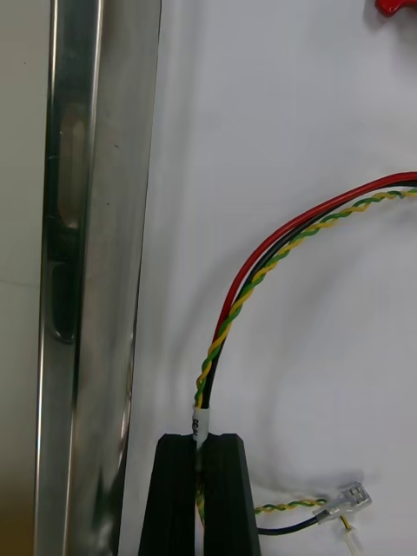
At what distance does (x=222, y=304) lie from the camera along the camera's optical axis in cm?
11.7

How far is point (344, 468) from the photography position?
5.18 inches

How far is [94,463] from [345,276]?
10.4cm

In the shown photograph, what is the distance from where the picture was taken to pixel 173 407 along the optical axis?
0.128 metres

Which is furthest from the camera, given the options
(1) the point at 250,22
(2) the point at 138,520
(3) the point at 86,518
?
(2) the point at 138,520

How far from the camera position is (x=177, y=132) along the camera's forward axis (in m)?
0.104

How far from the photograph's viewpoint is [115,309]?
0.104 m

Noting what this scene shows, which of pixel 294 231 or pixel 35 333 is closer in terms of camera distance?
pixel 294 231

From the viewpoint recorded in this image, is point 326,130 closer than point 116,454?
Yes

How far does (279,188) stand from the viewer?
0.351 feet

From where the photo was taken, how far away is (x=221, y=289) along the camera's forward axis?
0.116 meters

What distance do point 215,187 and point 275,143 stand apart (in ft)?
0.073

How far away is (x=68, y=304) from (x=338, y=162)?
89 millimetres

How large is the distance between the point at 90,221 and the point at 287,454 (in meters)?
0.112

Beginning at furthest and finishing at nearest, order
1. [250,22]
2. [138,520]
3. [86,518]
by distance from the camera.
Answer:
[138,520], [86,518], [250,22]

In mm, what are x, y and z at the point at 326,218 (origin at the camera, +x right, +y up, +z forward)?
(39, 19, 108)

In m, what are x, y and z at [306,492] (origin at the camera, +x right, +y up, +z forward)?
(0.042, -0.085, 0.135)

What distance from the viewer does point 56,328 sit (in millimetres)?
92

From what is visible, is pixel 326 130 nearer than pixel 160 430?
Yes

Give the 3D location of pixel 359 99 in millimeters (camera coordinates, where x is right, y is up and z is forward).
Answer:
(46, 52, 100)

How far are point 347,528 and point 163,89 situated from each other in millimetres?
172

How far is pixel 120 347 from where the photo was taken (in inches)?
4.40
